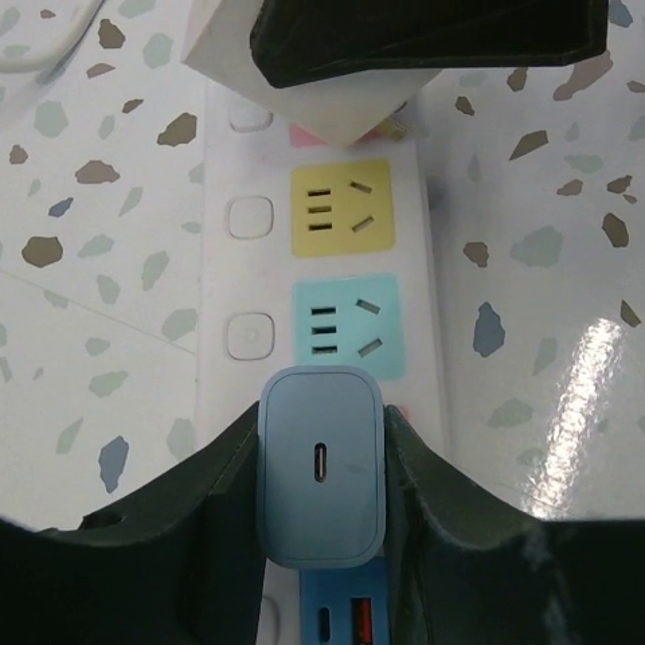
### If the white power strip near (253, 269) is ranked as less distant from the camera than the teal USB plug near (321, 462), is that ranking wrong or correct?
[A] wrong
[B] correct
[A] wrong

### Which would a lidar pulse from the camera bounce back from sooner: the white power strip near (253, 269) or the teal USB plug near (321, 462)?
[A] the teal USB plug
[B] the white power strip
[A] the teal USB plug

